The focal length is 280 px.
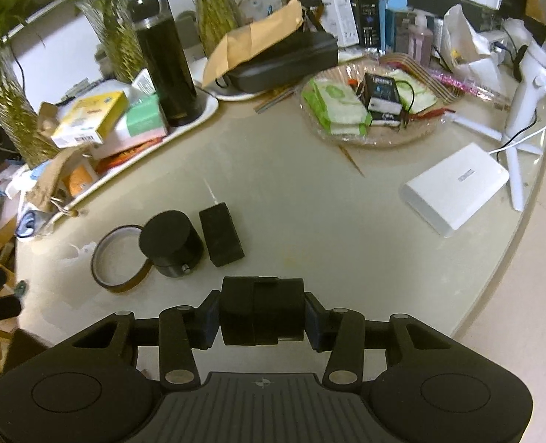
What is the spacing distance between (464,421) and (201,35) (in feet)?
2.338

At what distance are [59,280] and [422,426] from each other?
404mm

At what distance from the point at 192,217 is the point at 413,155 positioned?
0.964 ft

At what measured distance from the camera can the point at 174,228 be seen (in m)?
0.255

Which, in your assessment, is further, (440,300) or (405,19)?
(405,19)

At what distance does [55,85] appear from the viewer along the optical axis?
0.675m

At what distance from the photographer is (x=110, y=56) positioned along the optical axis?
15.61 inches

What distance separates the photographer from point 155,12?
280 millimetres

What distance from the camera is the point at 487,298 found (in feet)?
0.691

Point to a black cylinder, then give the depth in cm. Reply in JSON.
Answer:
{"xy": [171, 246], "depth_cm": 24.3}

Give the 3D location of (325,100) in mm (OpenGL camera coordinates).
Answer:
(70, 159, -337)

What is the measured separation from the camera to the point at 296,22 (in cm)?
31.8

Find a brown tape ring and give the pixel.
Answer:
(119, 261)

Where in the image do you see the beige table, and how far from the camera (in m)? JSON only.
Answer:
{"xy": [303, 215], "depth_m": 0.298}

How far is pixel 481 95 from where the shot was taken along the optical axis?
36.4 cm

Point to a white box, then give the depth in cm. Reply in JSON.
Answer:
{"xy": [455, 187], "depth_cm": 26.3}

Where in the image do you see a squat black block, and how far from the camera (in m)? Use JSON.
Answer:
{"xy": [262, 309], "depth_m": 0.113}

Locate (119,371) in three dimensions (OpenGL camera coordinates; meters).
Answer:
(-0.035, -0.034, -0.050)

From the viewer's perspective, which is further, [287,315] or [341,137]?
[341,137]

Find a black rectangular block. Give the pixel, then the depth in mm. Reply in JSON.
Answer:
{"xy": [221, 239], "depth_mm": 273}

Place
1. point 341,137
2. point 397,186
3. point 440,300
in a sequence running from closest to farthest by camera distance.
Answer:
point 440,300, point 397,186, point 341,137

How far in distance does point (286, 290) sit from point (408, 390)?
0.259 feet

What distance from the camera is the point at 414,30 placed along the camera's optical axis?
1.375ft
